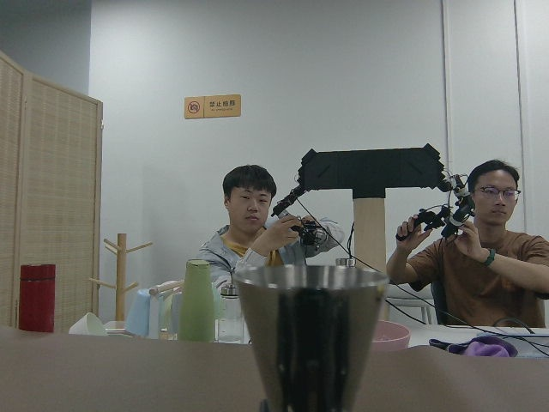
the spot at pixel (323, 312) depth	13.6 centimetres
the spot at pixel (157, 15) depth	285.3 centimetres
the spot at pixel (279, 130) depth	264.2 centimetres
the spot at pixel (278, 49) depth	268.5 centimetres
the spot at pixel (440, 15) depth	251.9 centimetres
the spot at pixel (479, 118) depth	242.7 centimetres
